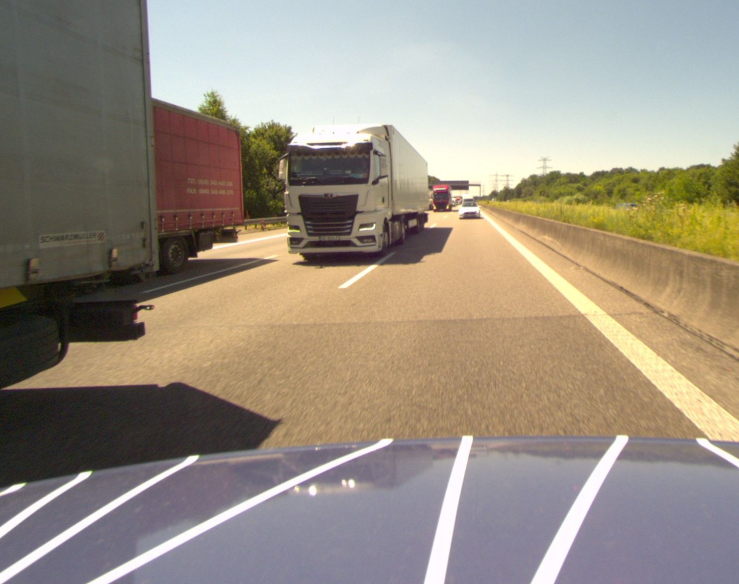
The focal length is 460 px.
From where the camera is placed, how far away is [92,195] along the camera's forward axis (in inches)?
155

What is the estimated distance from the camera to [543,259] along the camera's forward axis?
1111 centimetres

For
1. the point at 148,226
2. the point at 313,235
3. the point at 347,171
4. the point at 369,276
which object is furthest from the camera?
the point at 347,171

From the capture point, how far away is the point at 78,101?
3.75m

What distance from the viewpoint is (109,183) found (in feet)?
13.4

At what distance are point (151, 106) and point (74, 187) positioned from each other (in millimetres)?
1210

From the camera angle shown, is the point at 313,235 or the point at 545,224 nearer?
the point at 313,235

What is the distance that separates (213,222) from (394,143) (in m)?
5.88

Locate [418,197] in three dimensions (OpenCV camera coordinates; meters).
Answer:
(2.40, -4.47, 21.49)

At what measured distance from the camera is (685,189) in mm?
50270

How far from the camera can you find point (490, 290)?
26.4 ft

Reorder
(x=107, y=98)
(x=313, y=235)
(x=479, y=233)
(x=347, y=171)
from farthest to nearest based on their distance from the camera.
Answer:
(x=479, y=233) > (x=347, y=171) > (x=313, y=235) > (x=107, y=98)

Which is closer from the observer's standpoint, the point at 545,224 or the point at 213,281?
the point at 213,281

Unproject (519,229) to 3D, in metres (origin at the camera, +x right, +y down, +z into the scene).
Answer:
(7.32, -2.92, 21.26)

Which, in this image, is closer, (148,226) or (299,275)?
(148,226)

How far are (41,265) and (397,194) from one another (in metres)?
12.4

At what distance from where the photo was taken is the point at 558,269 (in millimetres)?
9573

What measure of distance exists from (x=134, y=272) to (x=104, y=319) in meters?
0.66

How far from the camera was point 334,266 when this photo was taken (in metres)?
12.8

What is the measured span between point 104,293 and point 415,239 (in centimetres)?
1648

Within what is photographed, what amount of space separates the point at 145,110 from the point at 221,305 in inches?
189

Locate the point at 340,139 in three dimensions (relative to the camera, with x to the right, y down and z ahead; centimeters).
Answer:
(-76, -409, 1236)

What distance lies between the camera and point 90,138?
3.85 m
